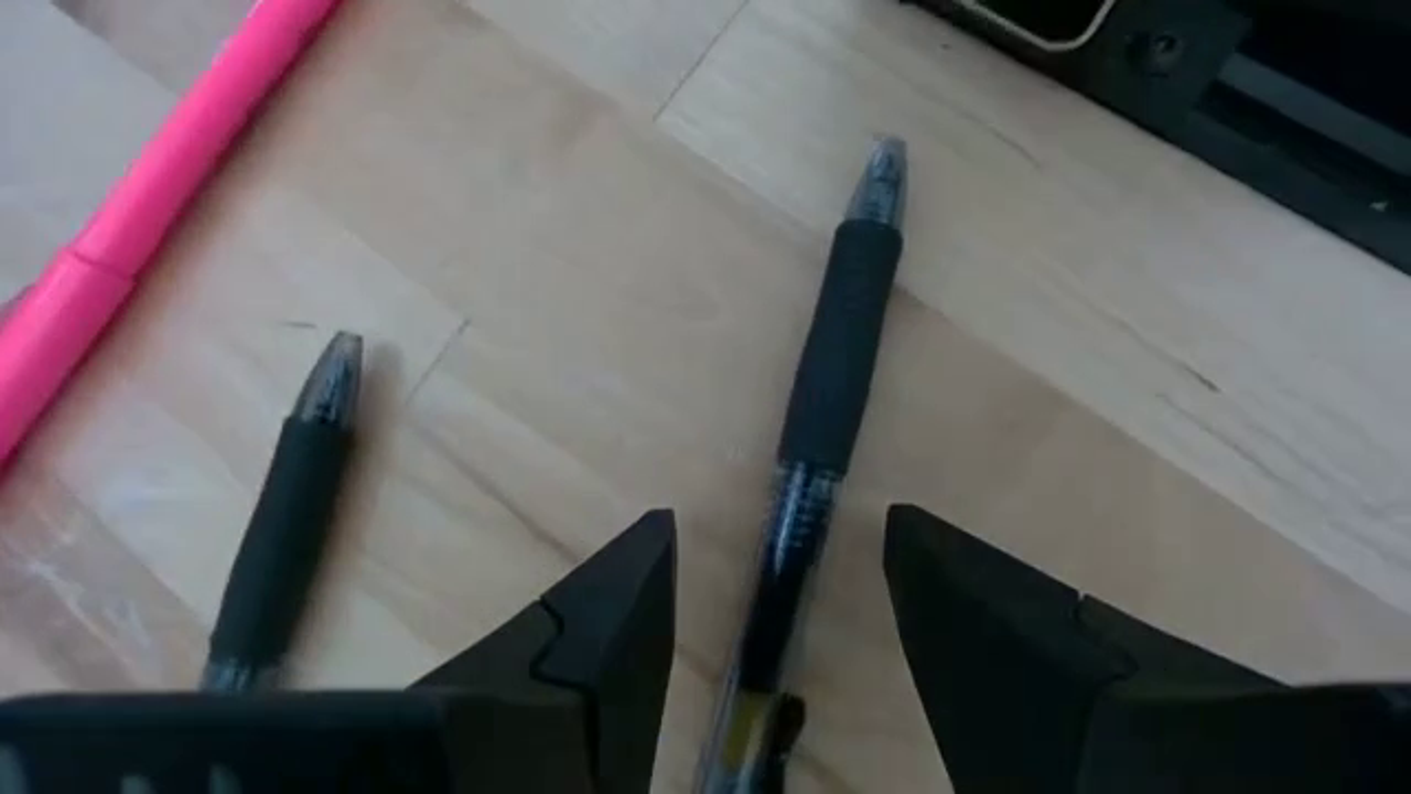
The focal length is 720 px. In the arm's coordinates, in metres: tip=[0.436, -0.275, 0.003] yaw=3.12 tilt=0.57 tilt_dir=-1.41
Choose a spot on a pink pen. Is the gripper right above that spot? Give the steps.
Pink pen: pixel (71, 301)
Where the gripper would land: (778, 529)
Offset right in the picture ≈ -0.129 m
Offset up in the picture ≈ 0.041 m
Picture right, in the arm's axes = (cos(yaw), sin(yaw)) = (cos(3.12), sin(3.12)) = (-1.000, 0.022)
Picture up, in the arm's axes = (-sin(yaw), cos(yaw)) = (-0.022, -1.000)
Move = offset right · picture right + offset up · picture up = -0.129 · (-1.000, 0.022) + 0.041 · (-0.022, -1.000) = (0.128, -0.044) m
Goal = tip + move = (0.436, -0.275) + (0.128, -0.044) = (0.564, -0.319) m
Length of the move = √(0.128² + (-0.044)²) = 0.135 m
Lined up (within 0.02 m)? 0.135 ≥ 0.02, so no
